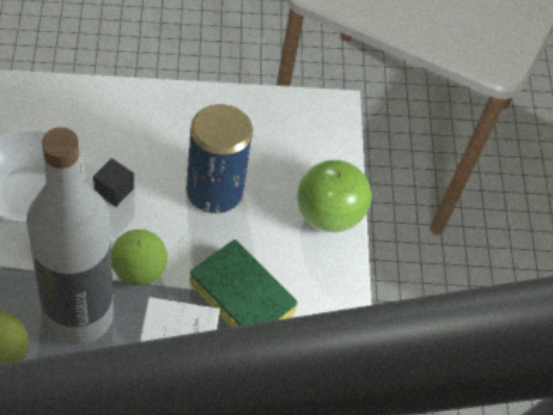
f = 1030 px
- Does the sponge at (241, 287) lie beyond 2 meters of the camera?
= no
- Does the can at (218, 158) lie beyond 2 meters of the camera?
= no
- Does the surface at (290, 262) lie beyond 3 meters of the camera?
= no
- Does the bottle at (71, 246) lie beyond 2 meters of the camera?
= no
